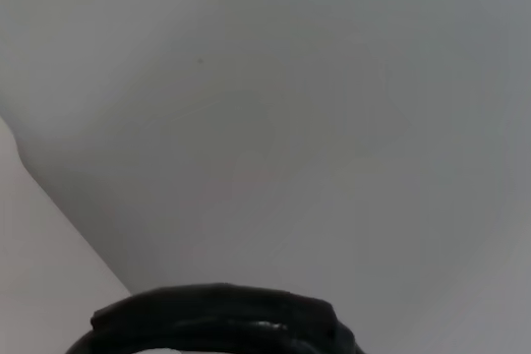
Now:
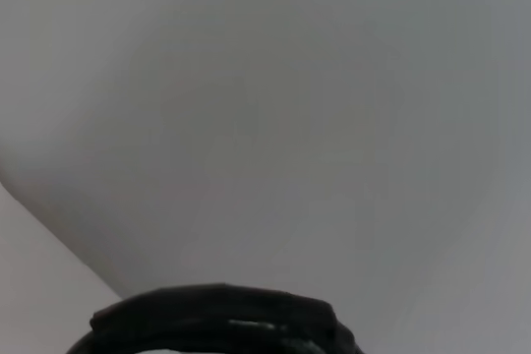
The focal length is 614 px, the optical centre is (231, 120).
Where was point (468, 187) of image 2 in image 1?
[487, 221]
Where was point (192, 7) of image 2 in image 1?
[232, 12]
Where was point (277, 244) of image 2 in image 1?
[289, 255]
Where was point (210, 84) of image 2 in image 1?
[240, 90]
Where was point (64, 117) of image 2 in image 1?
[91, 105]
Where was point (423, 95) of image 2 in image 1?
[453, 125]
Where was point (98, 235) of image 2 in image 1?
[110, 225]
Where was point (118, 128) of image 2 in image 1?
[143, 122]
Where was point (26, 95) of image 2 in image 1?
[55, 78]
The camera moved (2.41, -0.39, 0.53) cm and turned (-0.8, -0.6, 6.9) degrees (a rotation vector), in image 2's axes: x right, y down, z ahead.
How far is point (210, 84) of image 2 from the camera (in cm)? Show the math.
In image 1: (240, 90)
Lens distortion: small
Corrected for the turn = (240, 90) rotated by (0.8, 0.6, -6.9) degrees = (242, 80)
Parallax in x = 242 − 210 = 32 px
Pixels from centre = 242 − 231 = 11 px
Depth = (focal length × move right − pixels from centre × move ahead) ÷ parallax = (614 × 2.41 − 11 × 0.53) ÷ 32 = (1479.74 − 5.83) ÷ 32 = 1473.91 ÷ 32 = 46.1 cm
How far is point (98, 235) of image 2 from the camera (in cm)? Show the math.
In image 1: (110, 225)
Lens distortion: small
Corrected for the turn = (110, 225) rotated by (0.8, 0.6, -6.9) degrees = (130, 229)
Parallax in x = 130 − 98 = 32 px
Pixels from centre = 130 − 231 = -101 px
Depth = (focal length × move right − pixels from centre × move ahead) ÷ parallax = (614 × 2.41 − (-101) × 0.53) ÷ 32 = (1479.74 − (-53.53)) ÷ 32 = 1533.27 ÷ 32 = 47.9 cm
